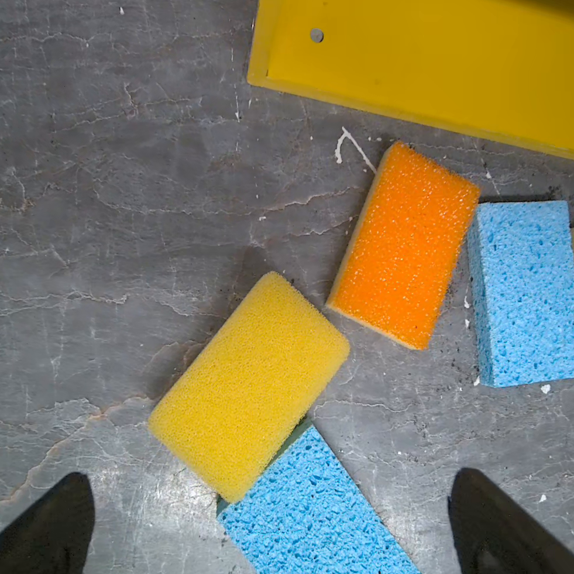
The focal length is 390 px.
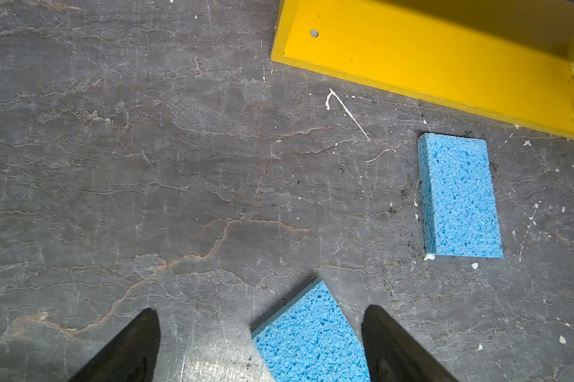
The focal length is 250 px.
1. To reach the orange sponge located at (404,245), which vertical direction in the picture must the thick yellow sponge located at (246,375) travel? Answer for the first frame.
Up
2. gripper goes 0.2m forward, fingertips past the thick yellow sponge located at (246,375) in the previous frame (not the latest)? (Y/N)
Y
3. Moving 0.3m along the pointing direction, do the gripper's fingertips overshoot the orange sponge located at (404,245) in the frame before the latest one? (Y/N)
Y
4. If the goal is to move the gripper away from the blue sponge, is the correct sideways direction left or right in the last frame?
Left
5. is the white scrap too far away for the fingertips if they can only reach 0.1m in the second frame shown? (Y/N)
Y
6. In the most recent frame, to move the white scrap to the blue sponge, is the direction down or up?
Down
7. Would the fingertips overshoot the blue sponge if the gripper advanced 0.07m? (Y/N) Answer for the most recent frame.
N
